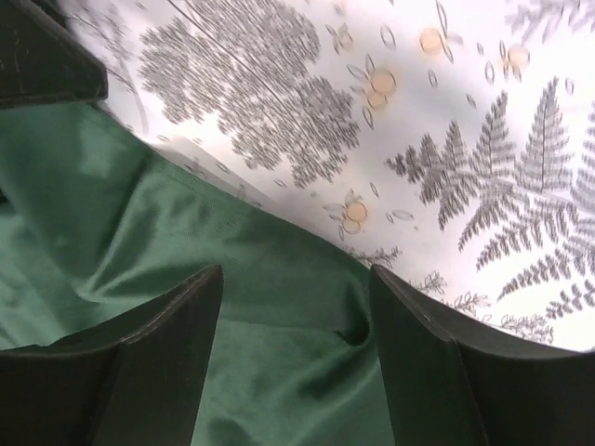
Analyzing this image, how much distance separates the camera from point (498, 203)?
0.159 metres

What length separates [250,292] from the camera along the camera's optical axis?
19.2 cm

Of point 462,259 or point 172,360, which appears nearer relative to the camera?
point 172,360

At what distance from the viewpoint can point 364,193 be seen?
0.175 meters

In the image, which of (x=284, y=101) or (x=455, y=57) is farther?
(x=284, y=101)

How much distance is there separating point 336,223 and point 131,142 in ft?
0.389

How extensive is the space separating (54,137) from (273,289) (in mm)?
146

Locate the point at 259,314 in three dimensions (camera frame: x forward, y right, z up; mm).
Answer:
(194, -20, -46)

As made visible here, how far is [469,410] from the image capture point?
0.208 ft

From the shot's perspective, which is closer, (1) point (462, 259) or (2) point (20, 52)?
(2) point (20, 52)

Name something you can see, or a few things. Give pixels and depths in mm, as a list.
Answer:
- cloth (279, 343): 216 mm

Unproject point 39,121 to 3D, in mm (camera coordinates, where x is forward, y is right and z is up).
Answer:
(195, -139, 57)

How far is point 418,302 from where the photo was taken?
0.333 ft

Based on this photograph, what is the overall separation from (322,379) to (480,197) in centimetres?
12.9

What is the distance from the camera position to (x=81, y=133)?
7.86 inches

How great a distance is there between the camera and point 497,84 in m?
0.146

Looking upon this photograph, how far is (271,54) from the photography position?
0.169 meters

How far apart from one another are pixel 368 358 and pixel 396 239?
6.6 centimetres
